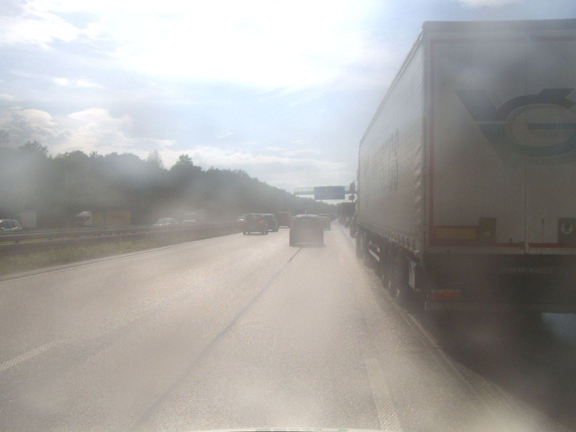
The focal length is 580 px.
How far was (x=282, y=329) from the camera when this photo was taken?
783 centimetres

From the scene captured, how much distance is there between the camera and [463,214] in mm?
7323

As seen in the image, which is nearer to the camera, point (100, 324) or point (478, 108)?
point (478, 108)

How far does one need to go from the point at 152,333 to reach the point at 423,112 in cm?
435

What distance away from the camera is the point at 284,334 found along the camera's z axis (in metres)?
7.43

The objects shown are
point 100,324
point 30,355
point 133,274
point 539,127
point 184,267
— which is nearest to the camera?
point 30,355

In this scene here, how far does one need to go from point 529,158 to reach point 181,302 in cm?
603

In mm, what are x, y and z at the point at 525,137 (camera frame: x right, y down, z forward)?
(2872, -904, 7127)

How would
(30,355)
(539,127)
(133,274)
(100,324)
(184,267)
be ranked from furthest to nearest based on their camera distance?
1. (184,267)
2. (133,274)
3. (100,324)
4. (539,127)
5. (30,355)

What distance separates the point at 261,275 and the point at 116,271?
13.0 ft

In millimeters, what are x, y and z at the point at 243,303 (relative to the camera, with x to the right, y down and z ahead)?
(-765, 1445, 10037)

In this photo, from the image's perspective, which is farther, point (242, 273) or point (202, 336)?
point (242, 273)

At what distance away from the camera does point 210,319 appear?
339 inches

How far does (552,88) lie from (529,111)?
418 mm

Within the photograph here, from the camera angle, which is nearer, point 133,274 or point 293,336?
point 293,336

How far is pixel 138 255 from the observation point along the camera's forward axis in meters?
21.6

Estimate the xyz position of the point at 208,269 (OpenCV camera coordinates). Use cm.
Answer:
(-227, 147, 1665)

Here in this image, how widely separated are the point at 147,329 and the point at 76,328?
1.07m

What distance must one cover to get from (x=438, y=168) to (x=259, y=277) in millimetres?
7958

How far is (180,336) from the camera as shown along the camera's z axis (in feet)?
23.5

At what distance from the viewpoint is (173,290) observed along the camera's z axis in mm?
11864

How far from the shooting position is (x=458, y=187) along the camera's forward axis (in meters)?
7.31

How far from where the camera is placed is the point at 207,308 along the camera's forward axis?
31.1 feet
